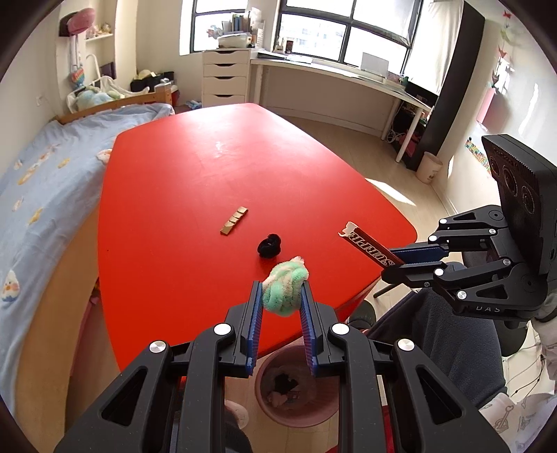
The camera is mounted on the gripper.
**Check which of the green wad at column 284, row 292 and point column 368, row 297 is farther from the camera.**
Point column 368, row 297, by depth.

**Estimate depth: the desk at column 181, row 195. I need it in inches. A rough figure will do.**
That's 13 in.

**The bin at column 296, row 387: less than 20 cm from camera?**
no

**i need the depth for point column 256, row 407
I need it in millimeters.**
The camera is 490 mm from point column 256, row 407.

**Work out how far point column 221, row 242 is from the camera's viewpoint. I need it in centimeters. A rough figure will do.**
I'd estimate 29 cm.

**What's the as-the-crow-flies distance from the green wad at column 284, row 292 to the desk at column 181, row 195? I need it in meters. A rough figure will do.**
Somewhere around 0.30 m.

